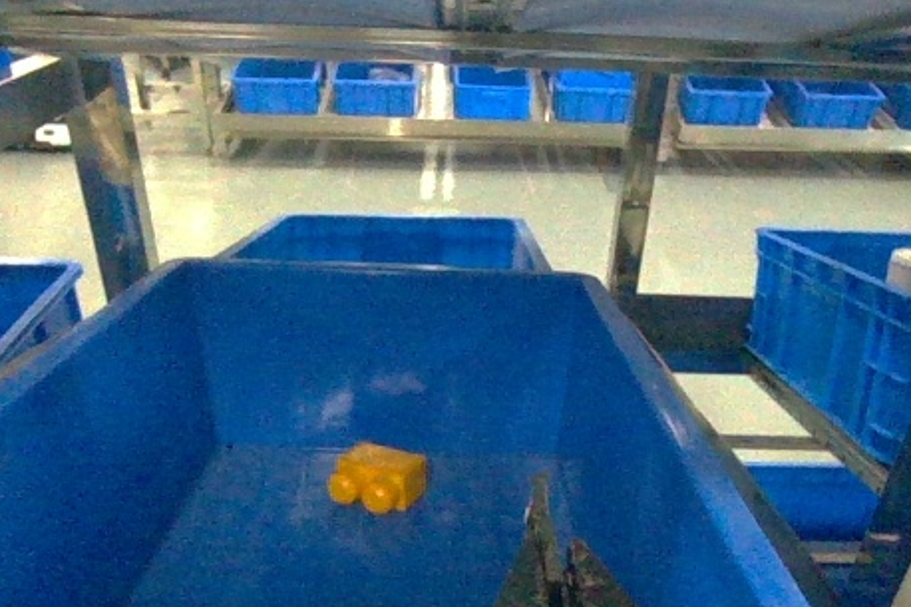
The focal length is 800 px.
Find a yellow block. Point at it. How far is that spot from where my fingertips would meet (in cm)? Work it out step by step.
Where the fingertips would meet: at (548, 568), depth ~ 10.0 cm
Yellow block: at (376, 478), depth ~ 62.3 cm
Ahead = object depth - fingertip depth = 62.3 - 10.0 = 52.3 cm
Right of the fingertips ~ -8.8 cm
Down from the fingertips ~ 4.8 cm
Distance = sqrt(ahead**2 + right**2 + down**2) = sqrt(52.3**2 + (-8.8)**2 + 4.8**2) = 53.3 cm
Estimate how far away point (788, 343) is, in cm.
99.5
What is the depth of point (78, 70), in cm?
92.5
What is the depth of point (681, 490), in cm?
36.6
